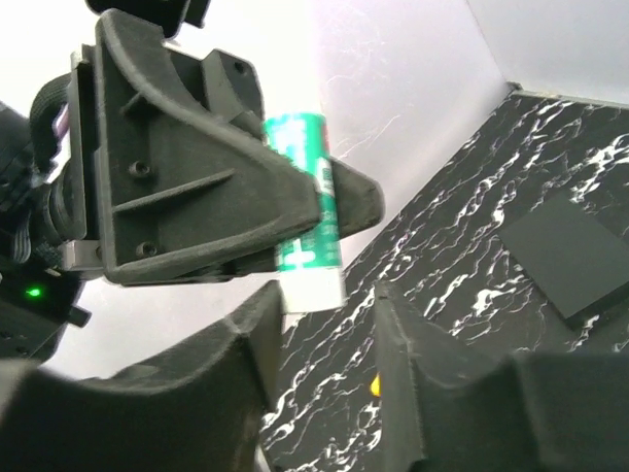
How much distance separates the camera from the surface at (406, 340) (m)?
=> About 0.088 metres
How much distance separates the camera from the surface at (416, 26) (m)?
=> About 0.717 metres
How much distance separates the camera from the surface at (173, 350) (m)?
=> About 0.089 metres
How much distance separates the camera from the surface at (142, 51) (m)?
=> About 0.168 metres
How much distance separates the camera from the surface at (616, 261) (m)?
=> About 0.449 metres
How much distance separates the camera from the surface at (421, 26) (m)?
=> About 0.721 metres
